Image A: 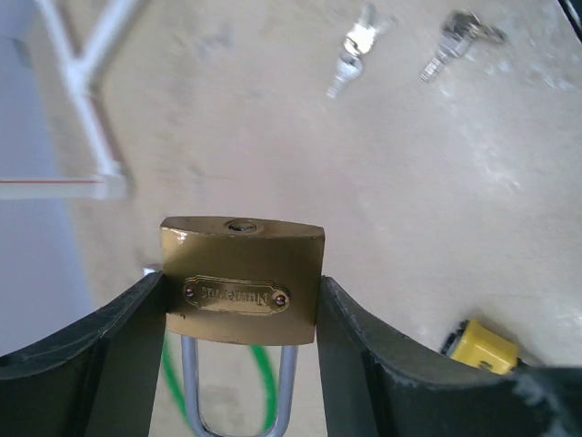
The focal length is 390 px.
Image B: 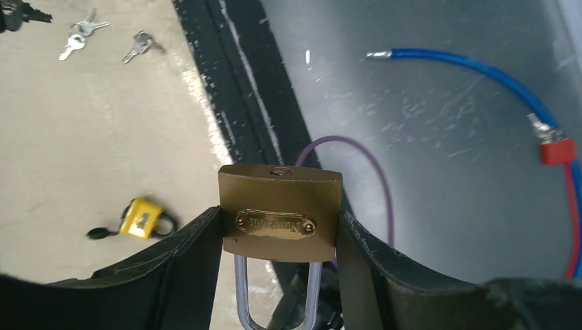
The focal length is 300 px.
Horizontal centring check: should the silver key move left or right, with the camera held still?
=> right
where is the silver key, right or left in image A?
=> right
